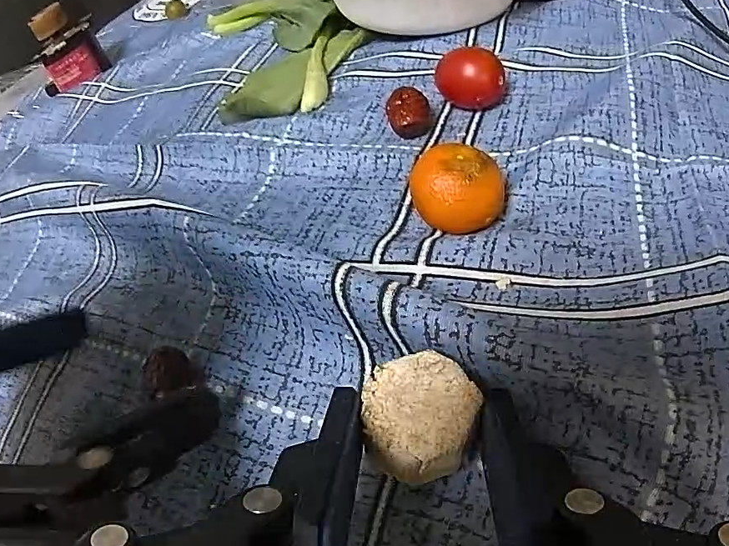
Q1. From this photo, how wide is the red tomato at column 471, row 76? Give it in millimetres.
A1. Best guess: 31 millimetres.

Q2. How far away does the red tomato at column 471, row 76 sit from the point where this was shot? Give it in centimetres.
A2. 21.2 centimetres, roughly.

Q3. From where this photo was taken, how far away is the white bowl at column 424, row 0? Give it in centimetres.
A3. Close to 24.3 centimetres.

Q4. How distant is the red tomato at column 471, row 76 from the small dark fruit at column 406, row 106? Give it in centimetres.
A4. Looks like 3.2 centimetres.

